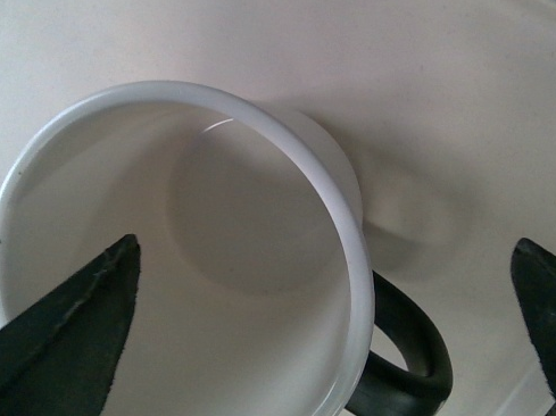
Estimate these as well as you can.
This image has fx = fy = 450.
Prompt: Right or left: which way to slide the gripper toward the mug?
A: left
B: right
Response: A: left

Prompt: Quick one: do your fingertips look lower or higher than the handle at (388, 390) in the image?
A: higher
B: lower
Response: A: higher

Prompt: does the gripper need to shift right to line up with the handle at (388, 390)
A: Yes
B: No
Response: A: Yes

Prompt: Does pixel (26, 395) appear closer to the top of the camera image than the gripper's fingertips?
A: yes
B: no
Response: B: no

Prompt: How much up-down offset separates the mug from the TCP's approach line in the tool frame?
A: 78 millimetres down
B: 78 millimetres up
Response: A: 78 millimetres down

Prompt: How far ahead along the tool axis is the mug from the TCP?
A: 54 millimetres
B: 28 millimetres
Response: A: 54 millimetres

